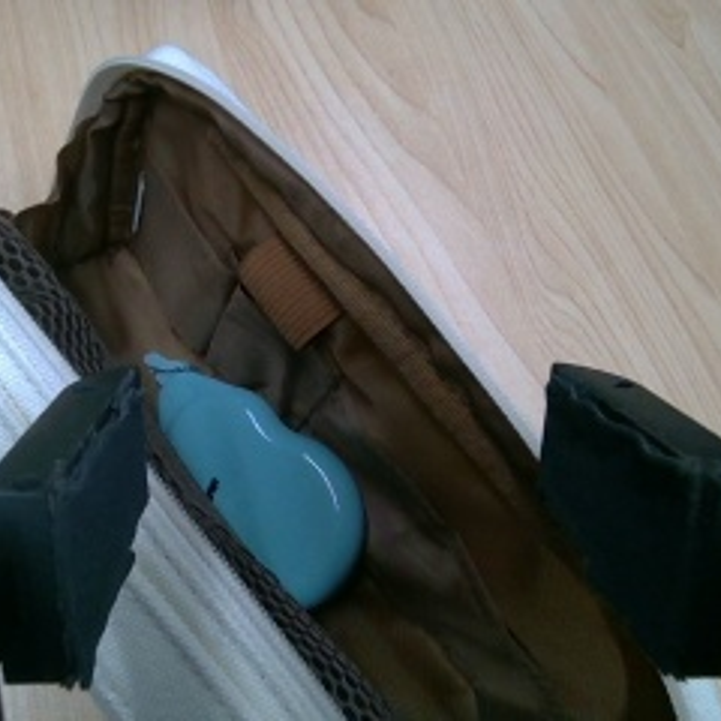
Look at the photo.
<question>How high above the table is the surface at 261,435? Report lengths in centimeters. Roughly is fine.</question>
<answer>3 centimeters</answer>
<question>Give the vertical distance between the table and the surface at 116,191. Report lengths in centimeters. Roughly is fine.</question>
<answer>5 centimeters</answer>
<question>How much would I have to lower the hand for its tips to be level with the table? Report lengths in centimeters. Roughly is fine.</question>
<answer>11 centimeters</answer>
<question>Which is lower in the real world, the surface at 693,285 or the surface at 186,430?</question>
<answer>The surface at 693,285</answer>
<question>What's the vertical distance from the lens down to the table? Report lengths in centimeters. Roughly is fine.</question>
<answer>21 centimeters</answer>
